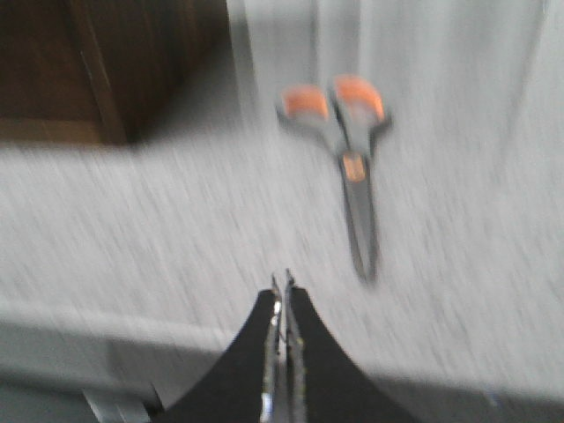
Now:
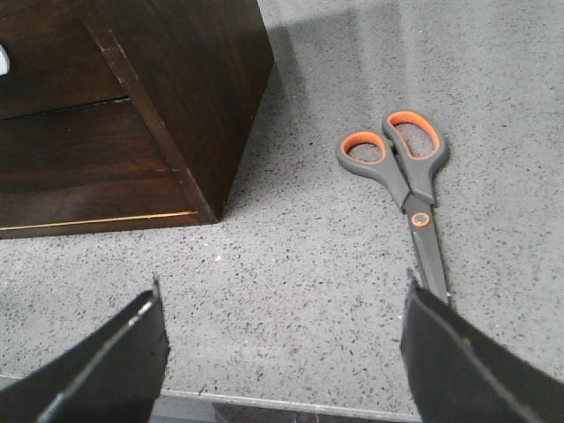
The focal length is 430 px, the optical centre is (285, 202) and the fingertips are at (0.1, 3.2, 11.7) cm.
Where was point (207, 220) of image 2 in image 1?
[114, 140]
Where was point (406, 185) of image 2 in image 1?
[345, 142]
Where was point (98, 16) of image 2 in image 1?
out of view
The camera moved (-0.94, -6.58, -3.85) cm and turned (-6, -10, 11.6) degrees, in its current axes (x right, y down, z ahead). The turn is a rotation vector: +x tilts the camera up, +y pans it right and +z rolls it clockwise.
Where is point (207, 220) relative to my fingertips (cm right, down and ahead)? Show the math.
Same point in image 1: (114, 140)
Lens distortion: small
With the camera's turn undone = (114, 140) rotated by (6, 10, -11.6) degrees = (181, 125)
Shift in y = 125 - 220 = -95 px
Pixels from centre = 125 - 202 = -77 px
Depth = (focal length * move down - pixels from centre * move ahead) / shift = (430 * (-6.58) - (-77) * (-3.85)) / (-95) = (-2829.4 - 296.45) / (-95) = -3125.85 / (-95) = 32.9 cm
Right of the camera = (x - centre x) * depth / focal length = (207 - 285) * 32.9 / 430 = -6.0 cm
Down from the camera = (y - centre y) * depth / focal length = (220 - 202) * 32.9 / 430 = 1.4 cm
From the fingertips = (right, down, depth) - fingertips = (-6.0, 1.4, 32.9) - (0.1, 3.2, 11.7) = (-6.1, -1.8, 21.2) cm
Would closing now pinch that exact spot? no
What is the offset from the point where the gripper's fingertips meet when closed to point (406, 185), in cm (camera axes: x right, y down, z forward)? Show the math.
Same point in image 1: (345, 142)
Lens distortion: small
With the camera's turn undone = (345, 142) rotated by (6, 10, -11.6) degrees = (407, 73)
Shift in y = 73 - 185 = -112 px
Pixels from centre = 73 - 202 = -129 px
Depth = (focal length * move down - pixels from centre * move ahead) / shift = (430 * (-6.58) - (-129) * (-3.85)) / (-112) = (-2829.4 - 496.65) / (-112) = -3326.05 / (-112) = 29.7 cm
Right of the camera = (x - centre x) * depth / focal length = (406 - 285) * 29.7 / 430 = 8.4 cm
Down from the camera = (y - centre y) * depth / focal length = (185 - 202) * 29.7 / 430 = -1.2 cm
From the fingertips = (right, down, depth) - fingertips = (8.4, -1.2, 29.7) - (0.1, 3.2, 11.7) = (8.3, -4.4, 18.0) cm
Would closing now pinch that exact spot? no
